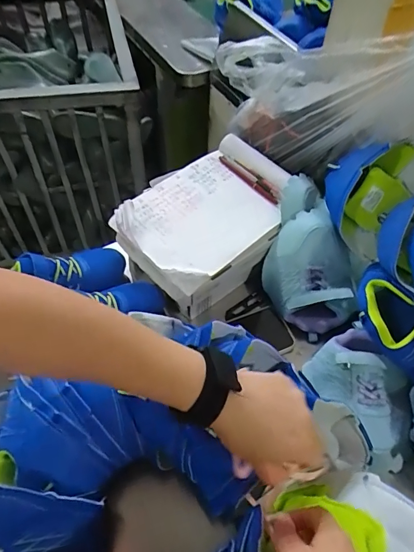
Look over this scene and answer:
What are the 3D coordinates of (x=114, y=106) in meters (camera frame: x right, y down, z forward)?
(-0.233, -0.427, 1.027)

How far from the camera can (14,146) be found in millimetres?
1113

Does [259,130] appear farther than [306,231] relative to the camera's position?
Yes

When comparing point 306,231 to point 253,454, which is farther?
point 306,231

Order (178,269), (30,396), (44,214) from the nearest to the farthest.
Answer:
(30,396) → (178,269) → (44,214)

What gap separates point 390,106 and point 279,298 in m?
0.305

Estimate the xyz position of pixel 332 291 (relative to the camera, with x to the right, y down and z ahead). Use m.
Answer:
(0.184, 0.022, 0.595)

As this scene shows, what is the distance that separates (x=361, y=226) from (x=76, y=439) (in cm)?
47.8

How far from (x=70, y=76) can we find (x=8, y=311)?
119.5 cm

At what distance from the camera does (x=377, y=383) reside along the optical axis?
543mm

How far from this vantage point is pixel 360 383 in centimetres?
54.5

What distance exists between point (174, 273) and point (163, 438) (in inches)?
8.73

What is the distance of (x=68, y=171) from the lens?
119.7 centimetres

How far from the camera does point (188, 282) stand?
1.846 feet

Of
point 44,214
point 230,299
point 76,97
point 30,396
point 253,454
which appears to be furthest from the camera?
point 44,214

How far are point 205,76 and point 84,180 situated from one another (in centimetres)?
46.3

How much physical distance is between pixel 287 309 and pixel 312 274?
2.49 inches

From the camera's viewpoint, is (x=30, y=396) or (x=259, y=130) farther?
(x=259, y=130)

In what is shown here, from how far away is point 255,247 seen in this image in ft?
1.983

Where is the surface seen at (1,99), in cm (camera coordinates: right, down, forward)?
(-48.8, -41.8, 96.8)

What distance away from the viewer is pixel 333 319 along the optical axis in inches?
24.06

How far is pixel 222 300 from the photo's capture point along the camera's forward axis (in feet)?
2.222

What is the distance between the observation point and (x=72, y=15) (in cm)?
141.7
